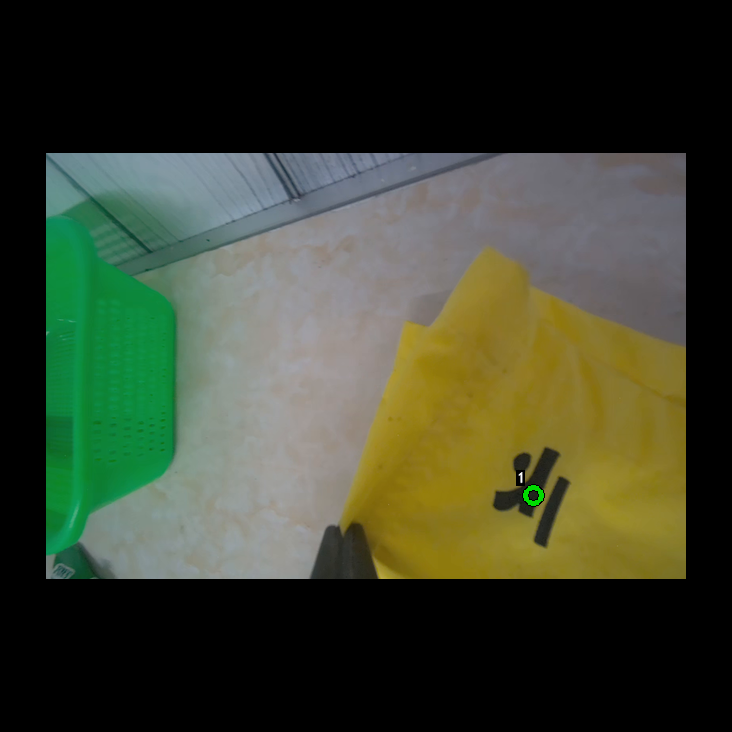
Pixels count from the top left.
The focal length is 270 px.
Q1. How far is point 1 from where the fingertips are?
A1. 11.1 centimetres

